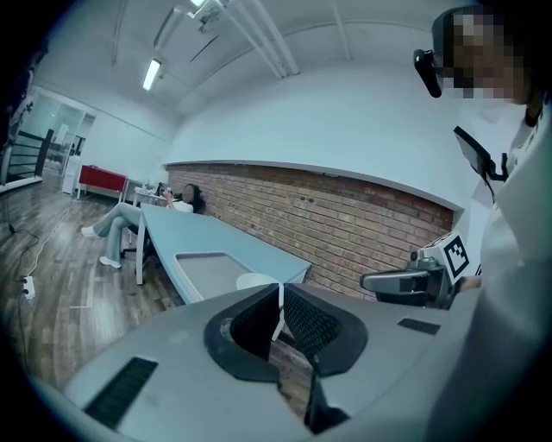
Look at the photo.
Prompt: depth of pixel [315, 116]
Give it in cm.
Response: 93.5 cm

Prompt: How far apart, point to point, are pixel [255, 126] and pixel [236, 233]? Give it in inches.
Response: 45.7 in

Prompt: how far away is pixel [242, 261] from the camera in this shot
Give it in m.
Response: 0.574 m

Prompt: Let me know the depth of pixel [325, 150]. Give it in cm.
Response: 86.2 cm

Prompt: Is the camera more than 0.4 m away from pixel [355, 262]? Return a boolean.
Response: true

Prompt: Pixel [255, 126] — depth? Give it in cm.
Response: 124.5 cm

